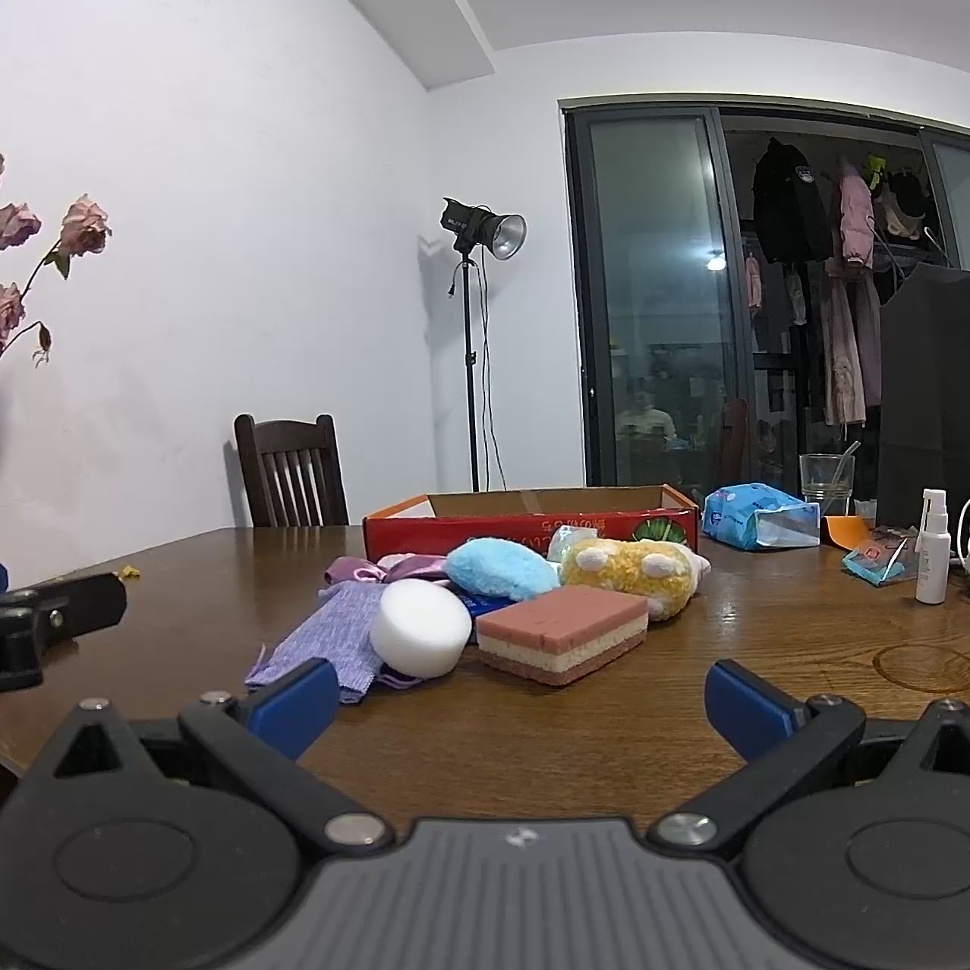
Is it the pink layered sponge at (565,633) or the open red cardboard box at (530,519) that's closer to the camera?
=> The pink layered sponge.
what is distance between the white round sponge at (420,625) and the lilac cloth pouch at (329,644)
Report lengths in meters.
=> Approx. 0.067 m.
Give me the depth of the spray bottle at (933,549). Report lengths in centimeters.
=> Approx. 37.9 cm.
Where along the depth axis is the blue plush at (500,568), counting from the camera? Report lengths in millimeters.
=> Approx. 392 mm.
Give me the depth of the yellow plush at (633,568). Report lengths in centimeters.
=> Approx. 41.0 cm.
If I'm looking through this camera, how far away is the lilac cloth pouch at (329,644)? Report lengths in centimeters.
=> Approx. 34.1 cm.
